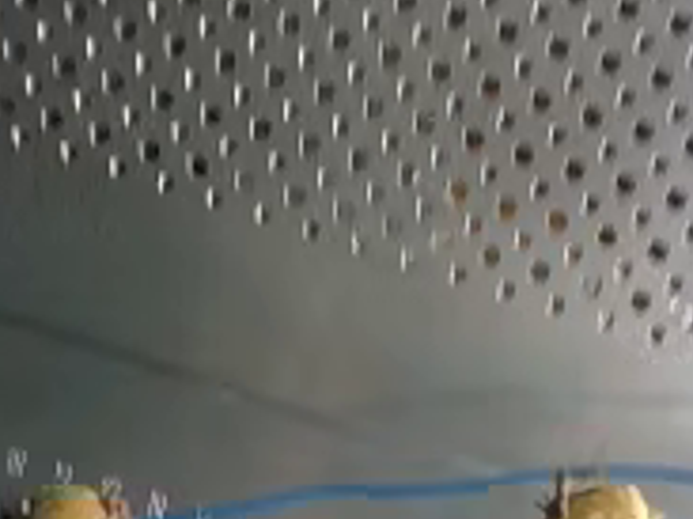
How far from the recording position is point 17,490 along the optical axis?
460 mm

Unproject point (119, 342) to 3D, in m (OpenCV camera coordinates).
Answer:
(-0.091, 0.033, 0.455)

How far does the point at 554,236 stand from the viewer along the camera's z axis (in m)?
0.444

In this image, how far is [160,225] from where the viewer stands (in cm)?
45.2

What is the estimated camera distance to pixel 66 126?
1.484ft

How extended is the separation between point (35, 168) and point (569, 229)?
21.0 centimetres

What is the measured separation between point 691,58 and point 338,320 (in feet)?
0.541

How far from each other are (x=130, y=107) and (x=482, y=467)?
0.198 m

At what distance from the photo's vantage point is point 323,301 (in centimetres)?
45.0

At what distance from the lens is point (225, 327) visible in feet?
1.484

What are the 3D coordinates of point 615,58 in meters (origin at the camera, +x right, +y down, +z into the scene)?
(0.102, -0.075, 0.443)

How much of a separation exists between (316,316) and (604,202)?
11.9 centimetres

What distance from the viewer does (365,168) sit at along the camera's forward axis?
0.447 m

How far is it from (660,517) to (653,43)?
0.598 ft

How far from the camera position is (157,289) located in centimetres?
45.3

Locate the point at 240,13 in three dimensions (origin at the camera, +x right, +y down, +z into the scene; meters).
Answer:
(-0.041, -0.095, 0.451)

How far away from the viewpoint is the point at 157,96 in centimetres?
45.3

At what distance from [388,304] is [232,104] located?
9.8cm
